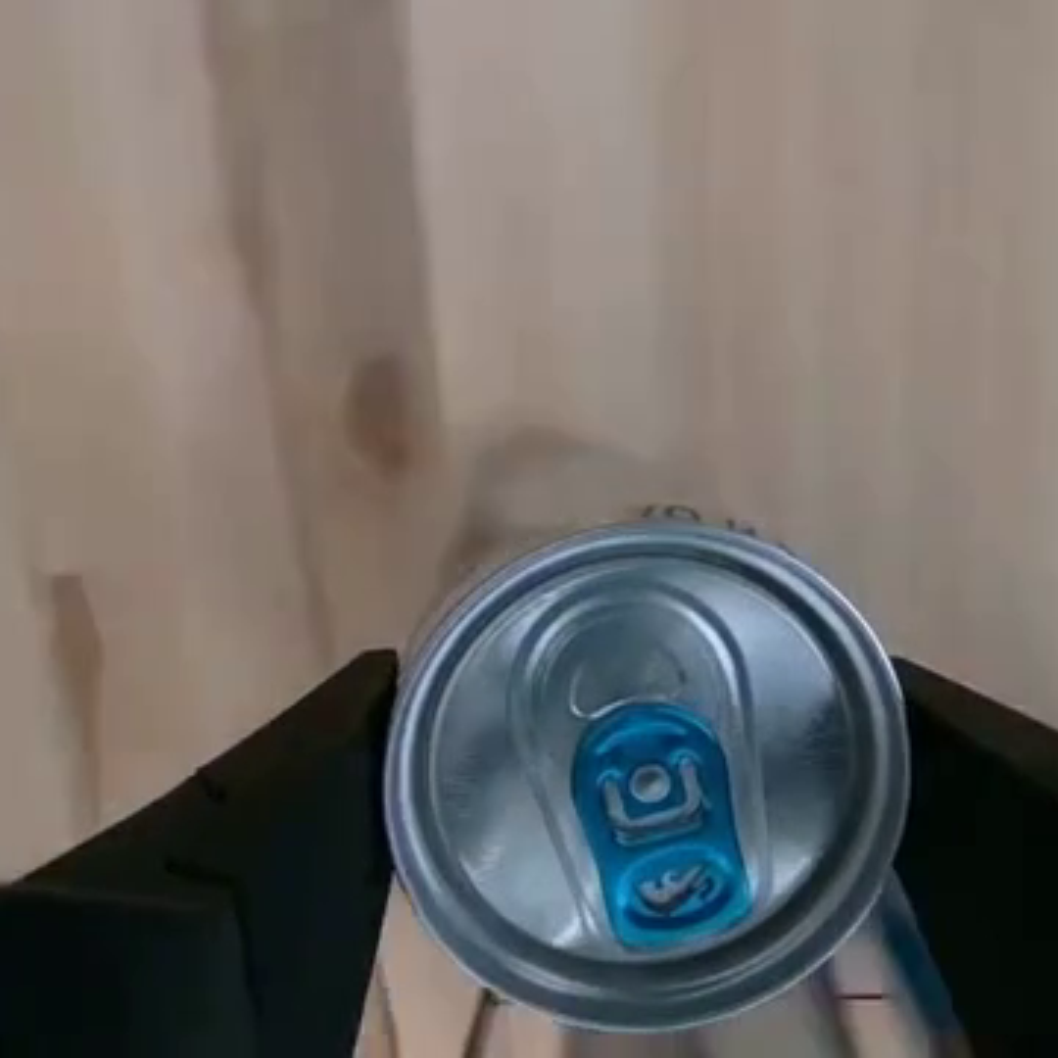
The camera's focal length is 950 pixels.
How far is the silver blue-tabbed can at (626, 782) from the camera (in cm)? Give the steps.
Physical size ≈ 5.1 cm
Edges: (395, 860), (897, 692)
Size in the image = √((897 − 395)² + (860 − 692)²) = 529 px
Depth = focal length × physical size ÷ size in the image = 950 × 5.1 ÷ 529 = 9.2 cm
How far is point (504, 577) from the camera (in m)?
0.089
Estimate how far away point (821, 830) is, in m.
0.095
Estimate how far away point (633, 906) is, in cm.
9.2
